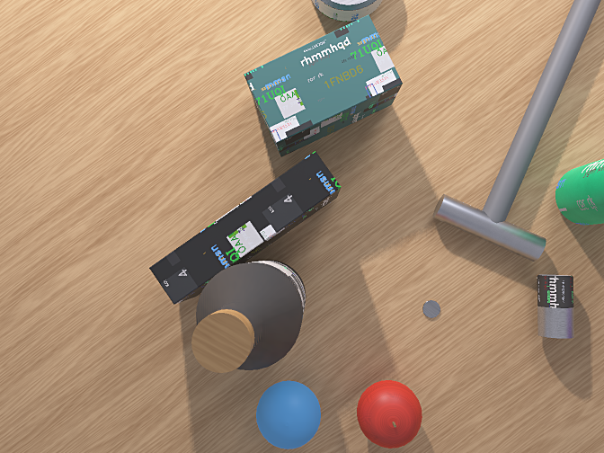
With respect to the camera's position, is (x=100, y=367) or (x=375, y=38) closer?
(x=375, y=38)

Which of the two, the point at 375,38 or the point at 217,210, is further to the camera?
the point at 217,210

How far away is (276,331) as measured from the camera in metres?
0.353

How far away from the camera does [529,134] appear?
55.1cm

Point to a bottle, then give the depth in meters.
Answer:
(248, 316), 0.301 meters

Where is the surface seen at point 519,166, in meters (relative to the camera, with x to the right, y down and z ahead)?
(0.218, -0.060, 0.550)

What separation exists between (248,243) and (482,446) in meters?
0.323

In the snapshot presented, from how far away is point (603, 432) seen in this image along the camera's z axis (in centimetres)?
56.0

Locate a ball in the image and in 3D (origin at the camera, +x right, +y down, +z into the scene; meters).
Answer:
(288,414), at (-0.012, 0.175, 0.506)

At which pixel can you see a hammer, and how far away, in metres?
[523, 148], 0.551 metres

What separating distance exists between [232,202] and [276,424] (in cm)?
22.8

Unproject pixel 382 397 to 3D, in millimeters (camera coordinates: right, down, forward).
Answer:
(76, 162, 517)

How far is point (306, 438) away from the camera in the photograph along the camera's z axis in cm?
51.5

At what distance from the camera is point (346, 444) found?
1.853 ft

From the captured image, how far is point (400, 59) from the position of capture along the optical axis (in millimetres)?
584

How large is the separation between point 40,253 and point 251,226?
0.839ft

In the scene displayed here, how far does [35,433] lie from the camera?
1.879ft

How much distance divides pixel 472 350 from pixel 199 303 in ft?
1.041

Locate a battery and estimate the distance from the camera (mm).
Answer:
[555,306], 536 mm

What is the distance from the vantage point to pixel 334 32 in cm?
51.1
